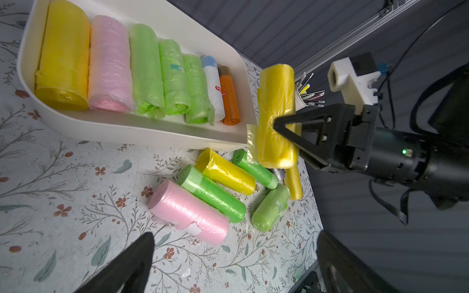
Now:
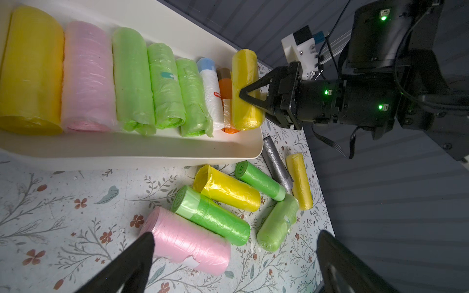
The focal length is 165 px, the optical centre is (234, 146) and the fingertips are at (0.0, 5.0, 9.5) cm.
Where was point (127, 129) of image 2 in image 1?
[139, 112]
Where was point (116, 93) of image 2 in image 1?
[132, 78]
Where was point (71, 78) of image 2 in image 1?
[97, 62]
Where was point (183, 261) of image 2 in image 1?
[187, 226]
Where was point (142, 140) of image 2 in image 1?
[152, 122]
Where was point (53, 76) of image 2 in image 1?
[82, 60]
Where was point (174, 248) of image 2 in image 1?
[180, 213]
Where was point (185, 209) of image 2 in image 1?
[189, 183]
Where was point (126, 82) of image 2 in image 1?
[142, 70]
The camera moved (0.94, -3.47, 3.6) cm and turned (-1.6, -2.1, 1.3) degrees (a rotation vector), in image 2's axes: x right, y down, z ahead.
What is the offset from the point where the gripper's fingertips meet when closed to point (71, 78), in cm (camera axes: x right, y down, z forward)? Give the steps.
In image 1: (97, 62)
Lens distortion: small
With the camera's turn undone = (97, 62) rotated by (1.6, 2.1, -1.3) degrees = (103, 62)
Shift in x = 103 - 71 = 32 px
Pixels from centre = 103 - 234 = -131 px
Depth = (focal length × move right - pixels from centre × move ahead) / shift = (165 × 0.94 - (-131) × 3.6) / 32 = (155.1 - (-471.6)) / 32 = 626.7 / 32 = 19.6 cm
Right of the camera ≈ -19.4 cm
Down from the camera ≈ -7.6 cm
Offset = (right, down, depth) - fingertips = (-19.4, -7.6, 19.6) - (0.0, 5.0, 9.5) = (-19.4, -12.6, 10.1) cm
Between the fingers? no
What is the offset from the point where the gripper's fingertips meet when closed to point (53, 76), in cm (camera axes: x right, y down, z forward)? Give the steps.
In image 1: (82, 60)
Lens distortion: small
With the camera's turn undone = (82, 60) rotated by (1.6, 2.1, -1.3) degrees = (89, 60)
Shift in x = 89 - 53 = 36 px
Pixels from centre = 89 - 234 = -145 px
Depth = (focal length × move right - pixels from centre × move ahead) / shift = (165 × 0.94 - (-145) × 3.6) / 36 = (155.1 - (-522)) / 36 = 677.1 / 36 = 18.8 cm
Right of the camera ≈ -20.7 cm
Down from the camera ≈ -7.5 cm
Offset = (right, down, depth) - fingertips = (-20.7, -7.5, 18.8) - (0.0, 5.0, 9.5) = (-20.7, -12.5, 9.3) cm
Between the fingers? no
